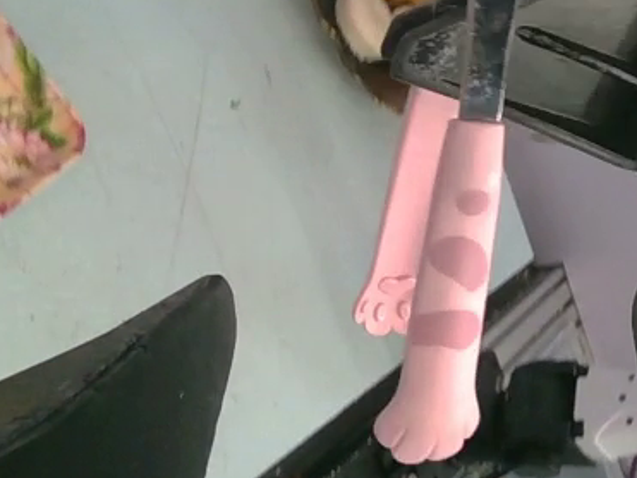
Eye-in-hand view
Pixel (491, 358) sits 0.731 m from the camera.
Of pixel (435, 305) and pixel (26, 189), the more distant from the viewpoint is pixel (26, 189).
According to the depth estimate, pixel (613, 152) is 0.206 m from the camera.
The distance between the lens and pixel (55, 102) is 0.463 m.
